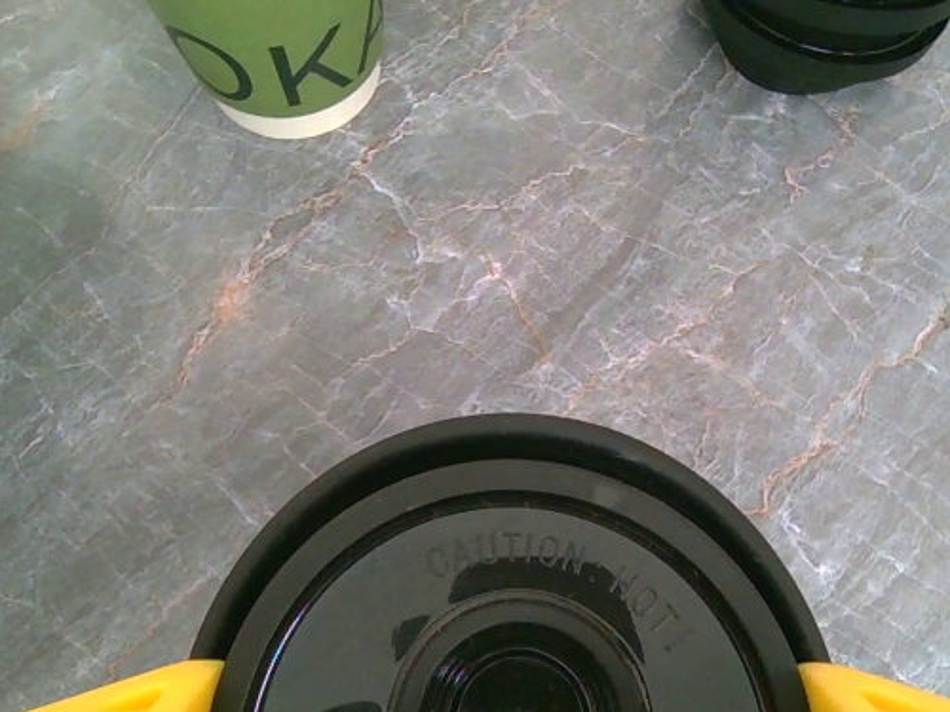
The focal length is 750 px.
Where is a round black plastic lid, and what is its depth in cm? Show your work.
Location: (512, 644)
Edge pixels: (196, 648), (823, 648)
Apparent size = 823 − 196 = 627 px
Actual size ≈ 7.6 cm
Depth = focal length × actual size ÷ apparent size = 750 × 7.6 ÷ 627 = 9.1 cm
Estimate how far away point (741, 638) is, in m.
0.086
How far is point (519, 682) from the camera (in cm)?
8.5
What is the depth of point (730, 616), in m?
0.087
